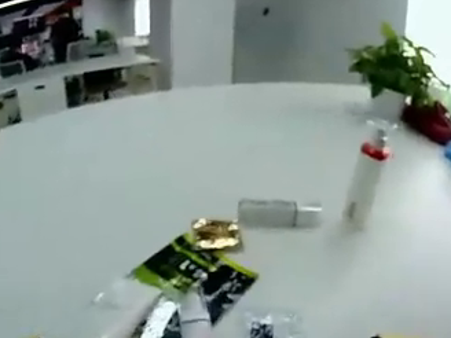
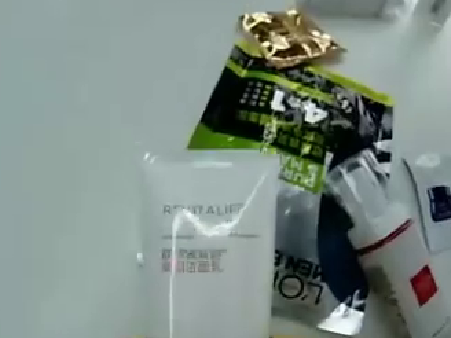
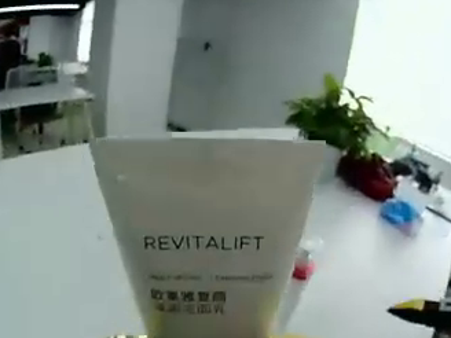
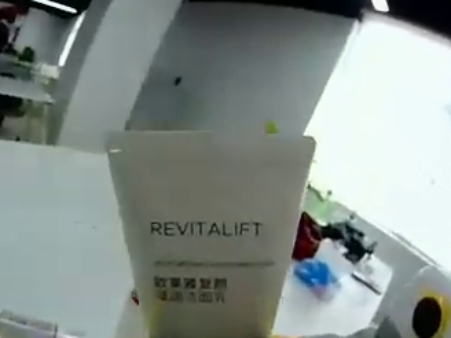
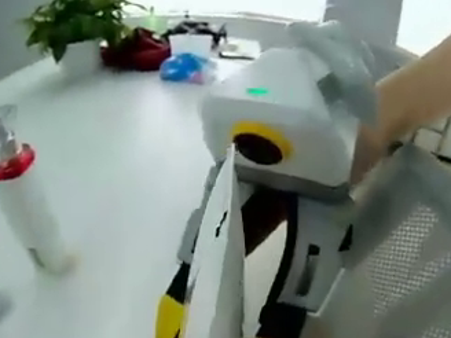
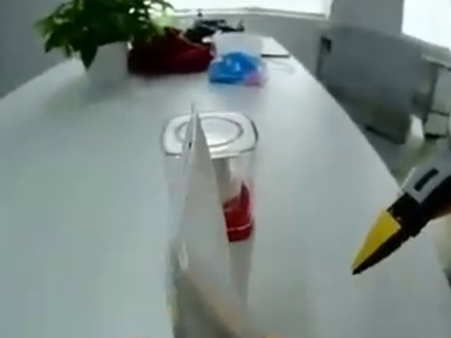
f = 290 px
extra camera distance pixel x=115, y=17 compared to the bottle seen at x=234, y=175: 51.8 centimeters
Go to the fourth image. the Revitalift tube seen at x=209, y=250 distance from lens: 7.4 centimeters
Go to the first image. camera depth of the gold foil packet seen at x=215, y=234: 37.9 centimeters
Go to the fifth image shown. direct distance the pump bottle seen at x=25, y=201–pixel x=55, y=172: 22.6 centimeters
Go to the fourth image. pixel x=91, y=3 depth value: 243.7 centimeters
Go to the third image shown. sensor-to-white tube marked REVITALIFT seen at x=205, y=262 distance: 7.2 centimeters
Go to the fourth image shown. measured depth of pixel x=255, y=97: 268.9 centimeters
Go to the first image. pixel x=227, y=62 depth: 297.7 centimeters
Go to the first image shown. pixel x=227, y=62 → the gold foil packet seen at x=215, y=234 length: 287.5 centimeters
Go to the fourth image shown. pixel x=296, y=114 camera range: 245.5 centimeters
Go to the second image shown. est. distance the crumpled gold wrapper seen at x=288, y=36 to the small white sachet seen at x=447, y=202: 16.0 centimeters
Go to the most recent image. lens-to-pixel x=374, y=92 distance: 118.8 centimeters
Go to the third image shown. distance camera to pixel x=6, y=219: 51.0 centimeters
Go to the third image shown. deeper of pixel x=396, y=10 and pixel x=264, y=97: pixel x=264, y=97
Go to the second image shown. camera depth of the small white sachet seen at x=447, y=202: 15.2 centimeters
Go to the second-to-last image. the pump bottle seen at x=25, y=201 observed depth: 18.8 centimeters
